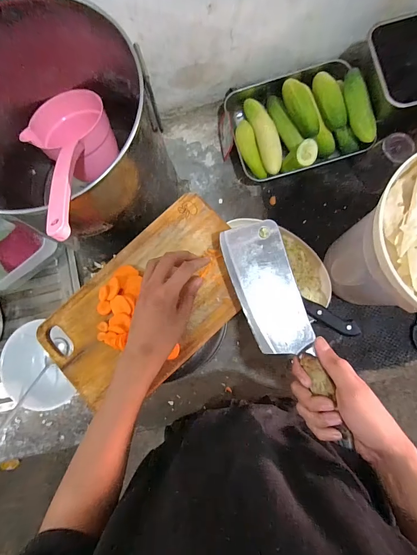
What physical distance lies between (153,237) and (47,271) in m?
0.30

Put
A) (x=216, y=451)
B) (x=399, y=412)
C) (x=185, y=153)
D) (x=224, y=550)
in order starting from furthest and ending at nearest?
(x=399, y=412) > (x=185, y=153) > (x=216, y=451) > (x=224, y=550)

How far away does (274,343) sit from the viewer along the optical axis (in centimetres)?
35.8

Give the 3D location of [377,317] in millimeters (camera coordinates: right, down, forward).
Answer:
(310, 73, 541)

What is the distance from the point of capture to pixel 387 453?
284mm

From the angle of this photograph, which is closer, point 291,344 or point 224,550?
point 224,550

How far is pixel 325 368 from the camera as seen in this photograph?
12.31 inches

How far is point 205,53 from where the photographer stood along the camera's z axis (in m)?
0.50

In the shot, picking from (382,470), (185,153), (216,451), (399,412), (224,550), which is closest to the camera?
(224,550)

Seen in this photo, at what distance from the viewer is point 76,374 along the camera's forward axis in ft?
1.38

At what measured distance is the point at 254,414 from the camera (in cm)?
38.9

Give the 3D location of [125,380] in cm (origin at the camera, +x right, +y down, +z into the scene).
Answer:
(-9.5, 11.8, 33.9)

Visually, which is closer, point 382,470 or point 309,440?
point 382,470

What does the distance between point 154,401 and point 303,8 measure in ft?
2.35

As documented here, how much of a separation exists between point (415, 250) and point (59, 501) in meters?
0.45

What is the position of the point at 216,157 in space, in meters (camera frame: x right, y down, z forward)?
(0.016, -0.248, 0.609)

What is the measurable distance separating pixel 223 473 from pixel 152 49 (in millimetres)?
598

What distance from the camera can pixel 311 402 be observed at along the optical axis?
318mm

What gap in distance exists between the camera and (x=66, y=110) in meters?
0.50

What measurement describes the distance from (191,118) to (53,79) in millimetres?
258

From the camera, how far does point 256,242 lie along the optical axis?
0.36m

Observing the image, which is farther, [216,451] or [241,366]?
[241,366]

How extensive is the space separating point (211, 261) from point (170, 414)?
31.9 centimetres
